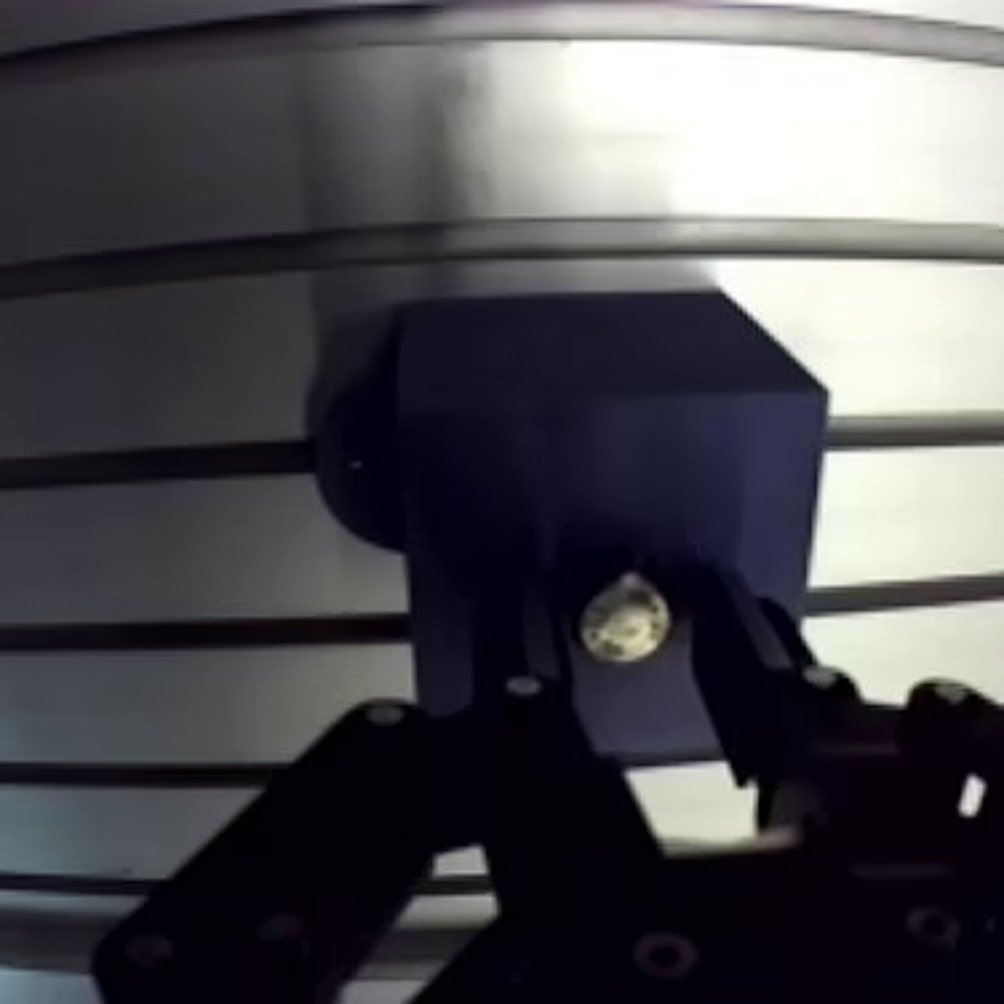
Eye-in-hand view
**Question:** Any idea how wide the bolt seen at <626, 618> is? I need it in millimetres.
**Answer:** 16

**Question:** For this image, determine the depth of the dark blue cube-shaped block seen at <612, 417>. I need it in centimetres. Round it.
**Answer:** 17

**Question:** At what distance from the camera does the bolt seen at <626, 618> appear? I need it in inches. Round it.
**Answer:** 7

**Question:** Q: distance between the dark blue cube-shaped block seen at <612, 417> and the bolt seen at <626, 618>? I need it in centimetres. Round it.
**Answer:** 3

